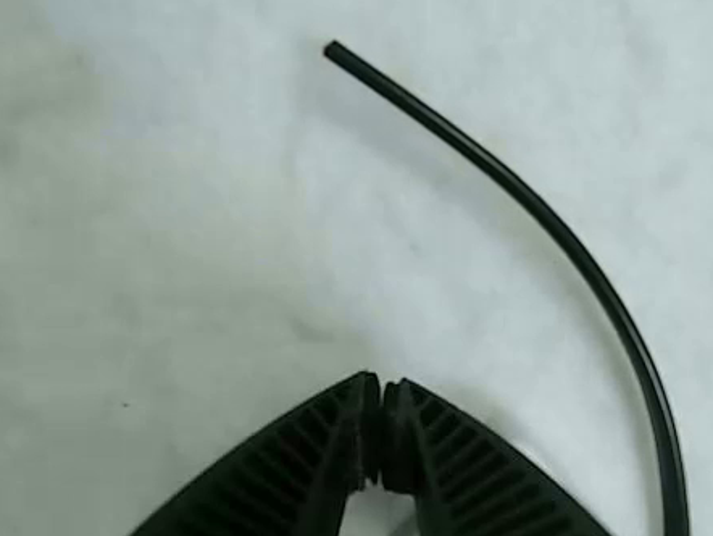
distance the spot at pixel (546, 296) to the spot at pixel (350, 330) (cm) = 4
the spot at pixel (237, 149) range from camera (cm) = 14
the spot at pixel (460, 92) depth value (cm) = 14
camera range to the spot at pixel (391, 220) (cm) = 14
